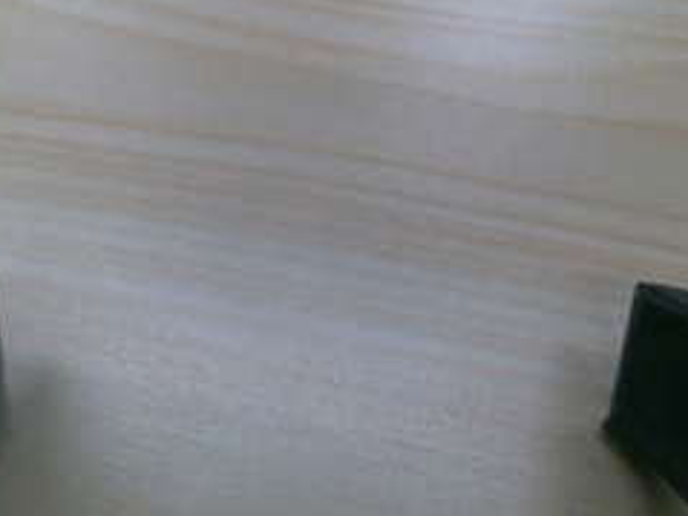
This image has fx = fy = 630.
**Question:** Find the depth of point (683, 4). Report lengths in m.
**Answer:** The depth is 0.131 metres.

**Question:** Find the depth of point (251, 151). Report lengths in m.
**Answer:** The depth is 0.100 metres.

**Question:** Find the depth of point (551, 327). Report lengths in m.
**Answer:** The depth is 0.092 metres.

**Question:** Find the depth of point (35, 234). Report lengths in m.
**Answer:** The depth is 0.087 metres.

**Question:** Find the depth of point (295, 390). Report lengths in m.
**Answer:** The depth is 0.082 metres.

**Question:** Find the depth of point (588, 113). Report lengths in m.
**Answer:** The depth is 0.114 metres.

